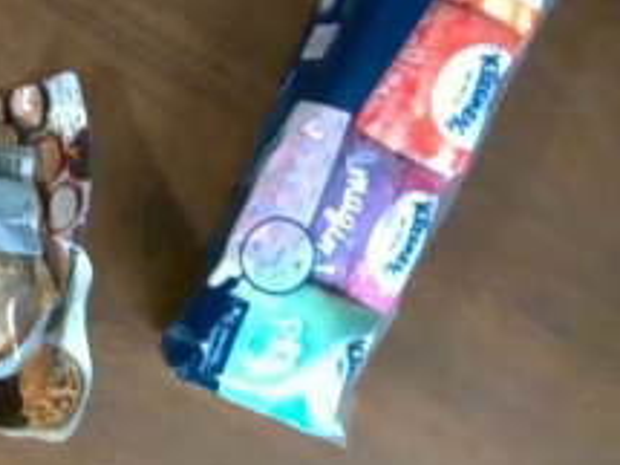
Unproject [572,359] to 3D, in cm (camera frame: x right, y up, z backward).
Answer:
(10.7, -5.5, -43.5)

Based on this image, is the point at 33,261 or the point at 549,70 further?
the point at 549,70

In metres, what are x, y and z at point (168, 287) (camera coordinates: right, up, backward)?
(-0.059, -0.023, -0.390)

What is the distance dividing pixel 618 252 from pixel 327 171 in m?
0.16

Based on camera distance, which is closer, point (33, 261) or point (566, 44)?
point (33, 261)

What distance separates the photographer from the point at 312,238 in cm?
33.9

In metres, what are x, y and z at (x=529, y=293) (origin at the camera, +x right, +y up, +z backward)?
(0.088, -0.026, -0.427)

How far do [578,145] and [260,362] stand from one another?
17.2 centimetres

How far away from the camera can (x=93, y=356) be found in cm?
38.6

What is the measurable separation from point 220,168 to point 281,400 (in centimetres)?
10.2

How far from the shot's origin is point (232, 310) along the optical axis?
0.34 meters

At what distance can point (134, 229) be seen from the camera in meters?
0.38

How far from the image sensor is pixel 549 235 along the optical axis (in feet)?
1.40

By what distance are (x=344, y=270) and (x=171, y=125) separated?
9.7 centimetres

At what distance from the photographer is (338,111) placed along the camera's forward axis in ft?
1.11

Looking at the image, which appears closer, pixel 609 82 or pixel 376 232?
pixel 376 232

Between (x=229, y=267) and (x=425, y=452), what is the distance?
0.463 feet

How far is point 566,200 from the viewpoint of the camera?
0.43m

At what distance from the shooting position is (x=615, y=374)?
44.0 cm

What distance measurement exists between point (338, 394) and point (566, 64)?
171 millimetres

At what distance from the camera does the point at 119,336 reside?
388 millimetres
